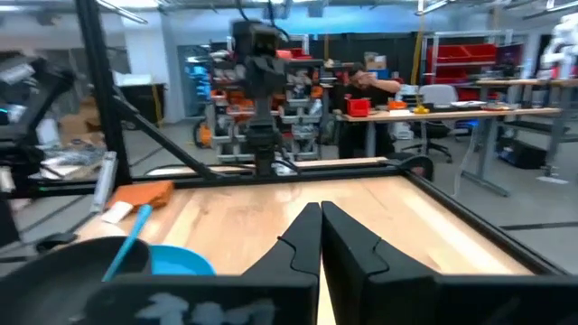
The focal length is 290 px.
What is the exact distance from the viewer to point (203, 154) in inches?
134.39

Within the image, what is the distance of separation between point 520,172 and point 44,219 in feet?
14.92

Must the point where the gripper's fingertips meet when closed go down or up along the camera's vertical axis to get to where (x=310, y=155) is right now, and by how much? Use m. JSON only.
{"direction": "up", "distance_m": 0.088}

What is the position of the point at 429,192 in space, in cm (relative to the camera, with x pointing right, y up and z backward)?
(31.1, -6.4, -64.9)

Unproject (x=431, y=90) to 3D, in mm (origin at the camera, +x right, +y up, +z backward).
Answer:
(1385, 721, -2848)

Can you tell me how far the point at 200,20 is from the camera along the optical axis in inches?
187.45

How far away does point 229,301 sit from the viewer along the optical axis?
35mm

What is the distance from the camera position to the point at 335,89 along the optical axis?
268.7 cm

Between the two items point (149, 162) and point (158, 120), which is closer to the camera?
point (149, 162)

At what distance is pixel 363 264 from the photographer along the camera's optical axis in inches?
2.41

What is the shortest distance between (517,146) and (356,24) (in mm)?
2766

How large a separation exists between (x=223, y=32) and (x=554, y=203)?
482.9 cm

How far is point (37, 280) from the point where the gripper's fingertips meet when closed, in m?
0.35

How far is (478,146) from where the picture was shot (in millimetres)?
3203

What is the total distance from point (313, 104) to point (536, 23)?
13.570 ft

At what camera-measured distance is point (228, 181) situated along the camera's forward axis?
743 mm

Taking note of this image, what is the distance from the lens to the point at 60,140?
12.567 feet

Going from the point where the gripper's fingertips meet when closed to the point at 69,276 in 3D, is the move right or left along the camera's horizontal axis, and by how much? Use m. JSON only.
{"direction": "left", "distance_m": 0.260}

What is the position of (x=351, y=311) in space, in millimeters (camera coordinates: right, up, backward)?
(15, -35, -68)

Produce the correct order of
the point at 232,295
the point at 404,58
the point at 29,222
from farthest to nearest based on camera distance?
1. the point at 404,58
2. the point at 29,222
3. the point at 232,295

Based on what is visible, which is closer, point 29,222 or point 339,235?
point 339,235

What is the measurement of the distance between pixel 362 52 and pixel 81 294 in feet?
14.28

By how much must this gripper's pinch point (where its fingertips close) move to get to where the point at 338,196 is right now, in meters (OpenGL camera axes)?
(0.099, -0.054, -0.553)

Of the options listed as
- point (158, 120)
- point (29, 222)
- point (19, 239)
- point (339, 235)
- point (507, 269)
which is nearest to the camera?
point (339, 235)

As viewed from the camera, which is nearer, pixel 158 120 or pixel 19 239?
pixel 19 239

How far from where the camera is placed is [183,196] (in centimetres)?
69.0

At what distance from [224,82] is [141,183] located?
0.41 metres
